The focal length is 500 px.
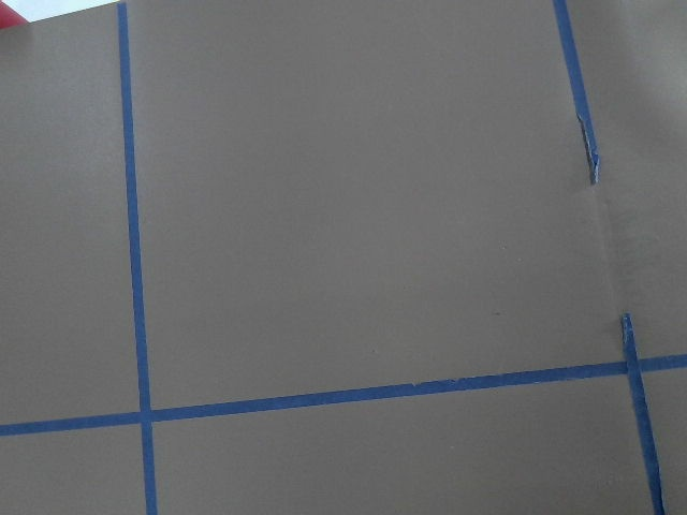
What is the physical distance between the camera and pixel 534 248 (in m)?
0.406

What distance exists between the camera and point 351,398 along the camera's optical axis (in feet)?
1.359

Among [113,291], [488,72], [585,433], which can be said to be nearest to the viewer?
[585,433]

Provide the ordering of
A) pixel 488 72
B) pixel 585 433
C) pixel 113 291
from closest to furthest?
pixel 585 433 < pixel 488 72 < pixel 113 291

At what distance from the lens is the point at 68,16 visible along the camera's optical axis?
1.661ft

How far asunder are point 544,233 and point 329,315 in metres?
0.190

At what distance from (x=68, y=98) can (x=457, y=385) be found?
1.504 ft

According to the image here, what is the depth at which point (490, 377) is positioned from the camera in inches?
15.72

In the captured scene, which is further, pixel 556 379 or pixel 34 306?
pixel 34 306

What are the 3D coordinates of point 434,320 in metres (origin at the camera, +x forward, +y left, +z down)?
(0.412, -0.074, 0.049)

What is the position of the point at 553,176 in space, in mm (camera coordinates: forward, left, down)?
(411, -172, -69)

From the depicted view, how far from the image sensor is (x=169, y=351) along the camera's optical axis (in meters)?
0.444

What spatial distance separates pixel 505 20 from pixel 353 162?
18.0cm

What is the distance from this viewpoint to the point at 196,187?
1.510 ft

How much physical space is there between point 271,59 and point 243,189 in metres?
0.125

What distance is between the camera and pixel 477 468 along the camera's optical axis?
0.392m

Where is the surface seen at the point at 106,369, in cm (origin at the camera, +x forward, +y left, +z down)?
(45.1, 21.4, 9.9)

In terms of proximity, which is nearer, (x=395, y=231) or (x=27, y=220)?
(x=395, y=231)

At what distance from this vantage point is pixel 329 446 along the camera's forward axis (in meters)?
0.412

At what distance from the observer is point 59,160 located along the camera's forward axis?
486 millimetres

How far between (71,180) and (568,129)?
1.493 ft

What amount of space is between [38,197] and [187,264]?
0.172 m
